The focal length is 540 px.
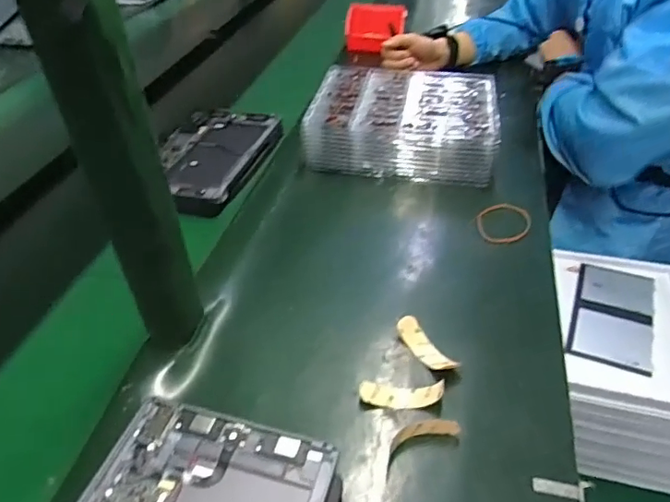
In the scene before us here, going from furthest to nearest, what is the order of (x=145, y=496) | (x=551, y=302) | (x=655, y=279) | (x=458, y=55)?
(x=458, y=55) → (x=655, y=279) → (x=551, y=302) → (x=145, y=496)

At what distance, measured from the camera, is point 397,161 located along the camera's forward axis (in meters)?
0.747

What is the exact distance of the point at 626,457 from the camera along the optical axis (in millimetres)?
657

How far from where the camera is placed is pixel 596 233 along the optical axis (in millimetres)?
840

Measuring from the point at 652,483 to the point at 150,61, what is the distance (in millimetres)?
1569

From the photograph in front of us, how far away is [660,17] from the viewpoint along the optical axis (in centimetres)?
61.3

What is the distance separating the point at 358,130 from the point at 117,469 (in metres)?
0.512

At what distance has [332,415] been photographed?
1.570 feet

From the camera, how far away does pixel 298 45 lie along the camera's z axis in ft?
3.884

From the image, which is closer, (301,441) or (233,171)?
(301,441)

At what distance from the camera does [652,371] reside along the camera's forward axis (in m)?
0.591

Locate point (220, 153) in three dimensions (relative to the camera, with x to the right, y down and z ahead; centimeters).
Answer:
(-16.7, -14.2, 78.3)

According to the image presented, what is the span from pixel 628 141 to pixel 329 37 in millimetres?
713

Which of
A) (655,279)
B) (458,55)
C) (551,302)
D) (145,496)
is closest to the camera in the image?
(145,496)

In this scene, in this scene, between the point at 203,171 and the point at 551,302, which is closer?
the point at 551,302

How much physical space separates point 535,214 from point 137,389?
0.495 meters

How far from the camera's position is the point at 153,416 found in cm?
43.3

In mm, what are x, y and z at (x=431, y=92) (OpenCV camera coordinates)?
(144, -237, 805)

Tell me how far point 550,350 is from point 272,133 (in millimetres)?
516

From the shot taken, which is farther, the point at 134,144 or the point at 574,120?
the point at 574,120

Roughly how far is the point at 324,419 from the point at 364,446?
41 mm

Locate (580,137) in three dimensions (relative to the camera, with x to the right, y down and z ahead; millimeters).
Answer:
(338, -157, 740)

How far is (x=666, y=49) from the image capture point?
615 mm
